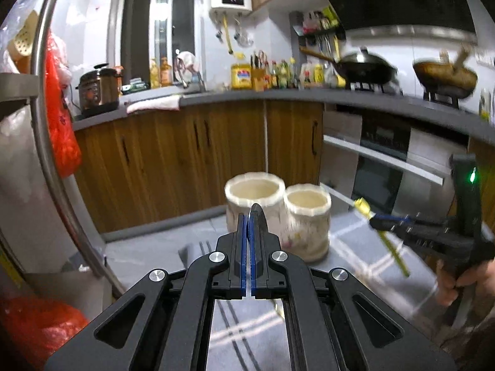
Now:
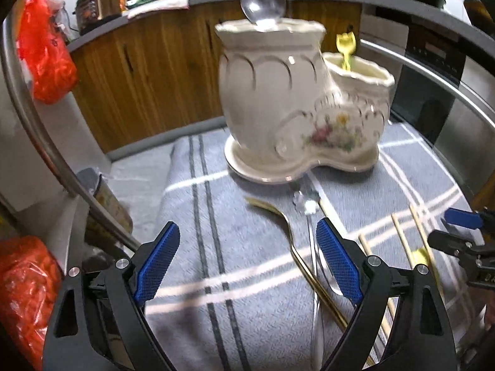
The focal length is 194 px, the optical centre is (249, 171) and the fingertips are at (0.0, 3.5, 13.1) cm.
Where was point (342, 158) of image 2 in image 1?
[302, 254]
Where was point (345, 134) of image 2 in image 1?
[301, 242]
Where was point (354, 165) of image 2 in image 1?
[311, 256]
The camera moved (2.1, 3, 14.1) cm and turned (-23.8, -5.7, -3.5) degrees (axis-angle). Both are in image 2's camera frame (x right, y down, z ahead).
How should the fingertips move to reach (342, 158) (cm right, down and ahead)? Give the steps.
Same point in image 1: (302, 254)
Lens distortion: too large to triangulate
Estimated depth ≈ 18.8 cm
Right of the camera ≈ 9.9 cm
Down from the camera ≈ -1.4 cm
Offset = (right, down, depth) − fingertips = (9.9, -1.4, 18.8) − (0.0, 3.5, 13.1) = (9.9, -4.9, 5.7) cm
Between the fingers? no
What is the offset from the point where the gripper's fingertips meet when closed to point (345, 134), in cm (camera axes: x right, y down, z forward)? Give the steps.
Same point in image 1: (301, 242)
Lens distortion: too large to triangulate
Estimated depth ≈ 16.0 cm
Right of the camera ≈ 8.8 cm
Down from the camera ≈ -3.4 cm
Offset = (right, down, depth) − fingertips = (8.8, -3.4, 16.0) − (0.0, 3.5, 13.1) = (8.8, -6.9, 2.9) cm
Between the fingers? no
